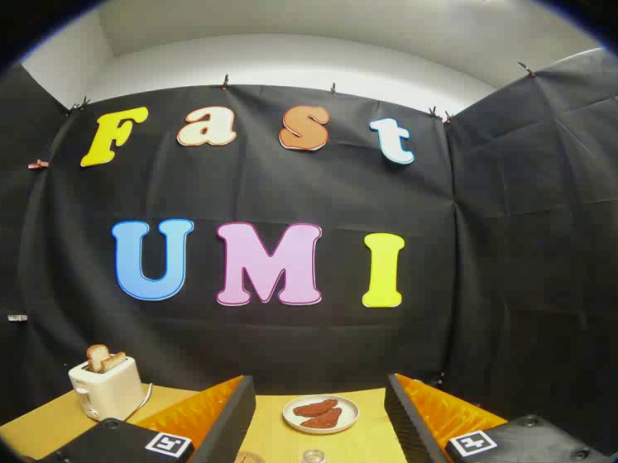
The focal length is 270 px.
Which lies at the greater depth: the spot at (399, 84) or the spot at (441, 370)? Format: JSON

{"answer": "spot at (399, 84)"}

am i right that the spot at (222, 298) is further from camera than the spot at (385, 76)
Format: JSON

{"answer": false}

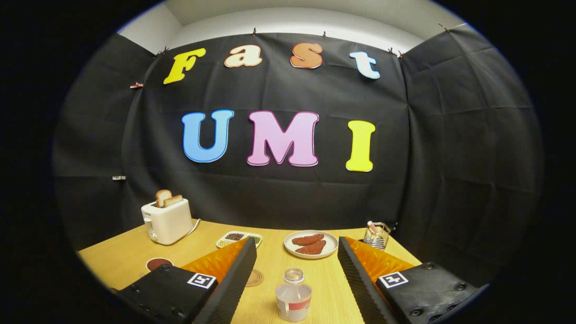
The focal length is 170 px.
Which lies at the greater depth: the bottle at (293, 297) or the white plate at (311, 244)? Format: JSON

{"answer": "white plate"}

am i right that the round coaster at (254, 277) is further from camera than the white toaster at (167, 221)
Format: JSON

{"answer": false}

